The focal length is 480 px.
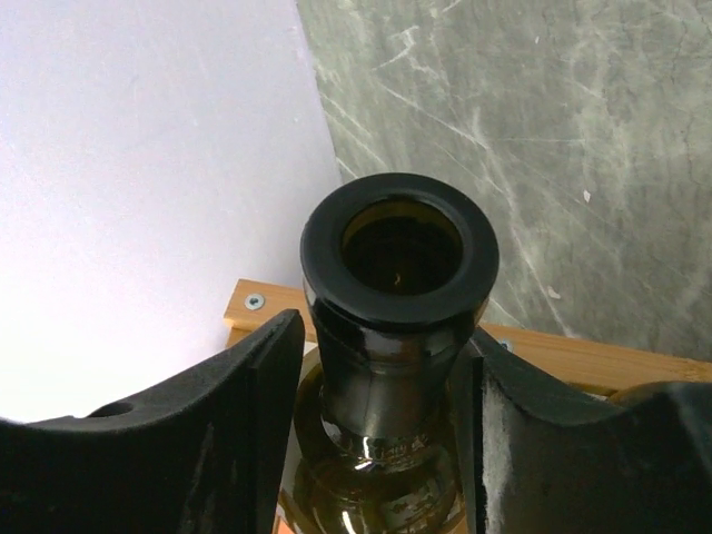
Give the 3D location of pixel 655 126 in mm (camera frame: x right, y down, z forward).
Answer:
(117, -55, 178)

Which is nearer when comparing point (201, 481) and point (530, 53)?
point (201, 481)

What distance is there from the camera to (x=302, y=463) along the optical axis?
132 mm

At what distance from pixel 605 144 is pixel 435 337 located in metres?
0.17

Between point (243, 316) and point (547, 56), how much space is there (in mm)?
172

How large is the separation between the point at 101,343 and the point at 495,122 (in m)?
0.38

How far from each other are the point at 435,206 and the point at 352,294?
20 mm

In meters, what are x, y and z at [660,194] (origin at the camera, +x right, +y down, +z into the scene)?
(0.127, -0.030, 0.190)

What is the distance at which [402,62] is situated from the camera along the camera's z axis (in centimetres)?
30.0

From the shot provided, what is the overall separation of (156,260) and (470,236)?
402mm

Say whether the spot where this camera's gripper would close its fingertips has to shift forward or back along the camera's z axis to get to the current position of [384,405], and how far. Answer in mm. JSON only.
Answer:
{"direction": "back", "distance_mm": 54}

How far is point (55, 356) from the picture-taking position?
0.42 m

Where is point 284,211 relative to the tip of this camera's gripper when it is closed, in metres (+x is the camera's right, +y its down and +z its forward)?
(-0.073, -0.070, 0.316)

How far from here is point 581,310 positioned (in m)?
0.27

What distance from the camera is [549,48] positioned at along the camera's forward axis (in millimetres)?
203

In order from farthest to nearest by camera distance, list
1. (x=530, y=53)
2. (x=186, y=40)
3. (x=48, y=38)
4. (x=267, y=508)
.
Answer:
(x=186, y=40), (x=48, y=38), (x=530, y=53), (x=267, y=508)

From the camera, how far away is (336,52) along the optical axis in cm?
36.4

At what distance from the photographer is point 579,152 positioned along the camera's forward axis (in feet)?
0.71

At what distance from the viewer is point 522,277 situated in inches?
11.81

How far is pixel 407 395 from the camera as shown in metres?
0.09

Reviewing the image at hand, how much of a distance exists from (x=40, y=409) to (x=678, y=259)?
49.0cm

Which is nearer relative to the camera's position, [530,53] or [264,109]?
[530,53]

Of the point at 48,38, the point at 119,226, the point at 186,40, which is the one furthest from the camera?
the point at 119,226

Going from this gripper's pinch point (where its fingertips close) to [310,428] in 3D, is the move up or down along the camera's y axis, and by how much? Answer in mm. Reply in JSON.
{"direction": "down", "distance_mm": 26}

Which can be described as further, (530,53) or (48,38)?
(48,38)

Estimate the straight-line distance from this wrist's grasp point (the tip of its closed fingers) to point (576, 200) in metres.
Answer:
0.14

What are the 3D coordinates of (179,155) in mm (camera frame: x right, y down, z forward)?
(-140, -89, 396)
